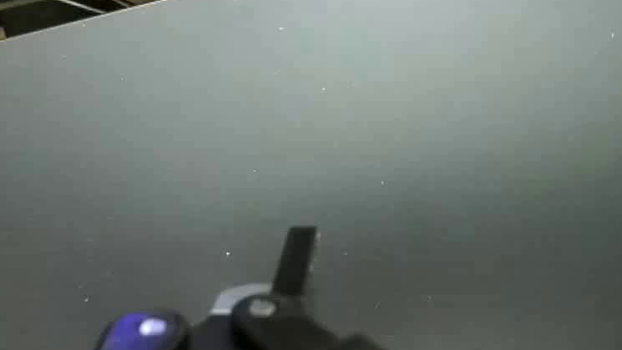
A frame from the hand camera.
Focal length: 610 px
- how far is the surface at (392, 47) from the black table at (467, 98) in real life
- A straight line from the black table at (467, 98) to the surface at (392, 47) would be 0.08 meters long.
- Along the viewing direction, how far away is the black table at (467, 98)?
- The black table at (467, 98) has a depth from the camera of 0.52 meters.
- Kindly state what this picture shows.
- The picture shows a mostly bare grey surface speckled with small pale dots, with part of a dark gripper at the bottom.
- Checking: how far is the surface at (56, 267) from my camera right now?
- The z-distance from the camera to the surface at (56, 267) is 0.53 meters.
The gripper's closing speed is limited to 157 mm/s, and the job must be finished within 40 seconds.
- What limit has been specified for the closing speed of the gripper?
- The closing speed of the gripper is limited to 157 mm/s.
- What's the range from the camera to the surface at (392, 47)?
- The camera is separated from the surface at (392, 47) by 0.51 meters.
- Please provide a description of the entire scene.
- A plain, dark grey surface with scattered pale specks fills nearly the whole view. Parts of a dark gripper, including a rounded piece with a purple area, extend in from the bottom edge. A small portion of the background is visible beyond the surface at the upper left.
